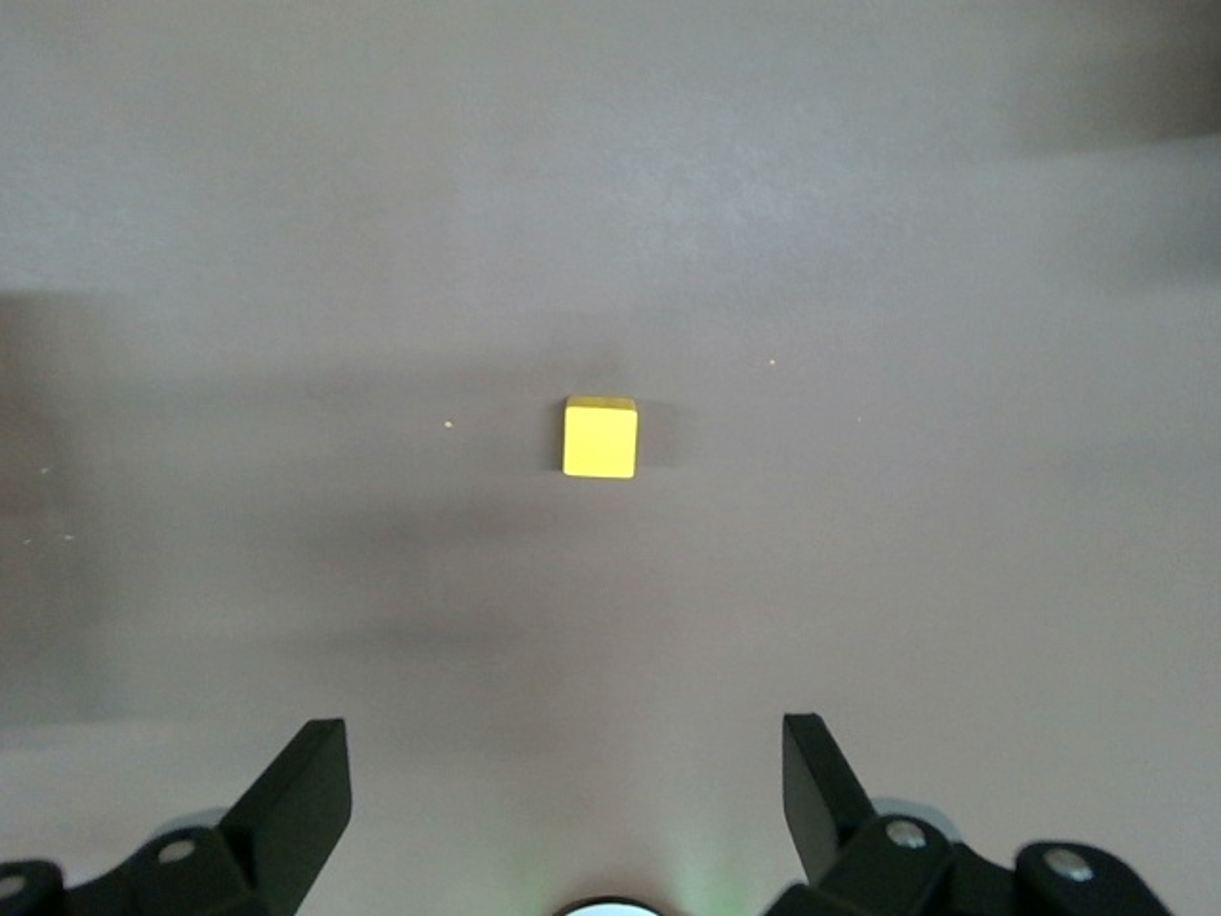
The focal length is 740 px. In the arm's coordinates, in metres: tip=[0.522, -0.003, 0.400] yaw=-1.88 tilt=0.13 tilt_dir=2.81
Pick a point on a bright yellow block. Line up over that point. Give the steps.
Bright yellow block: pixel (600, 424)
Where the gripper would land: (595, 423)
Offset right in the image ≈ 0.003 m
Offset up in the image ≈ 0.000 m
Image right, in the arm's axes = (cos(yaw), sin(yaw)) = (cos(-1.88), sin(-1.88)) = (-0.304, -0.953)
Image up, in the arm's axes = (-sin(yaw), cos(yaw)) = (0.953, -0.304)
Move = offset right · image right + offset up · image up = 0.003 · (-0.304, -0.953) + 0.000 · (0.953, -0.304) = (-0.001, -0.003) m
New position = tip + move = (0.522, -0.003) + (-0.001, -0.003) = (0.521, -0.006) m
Length of the move = √((-0.001)² + (-0.003)²) = 0.003 m
Lined up already (within 0.02 m)? 0.003 < 0.02, so yes
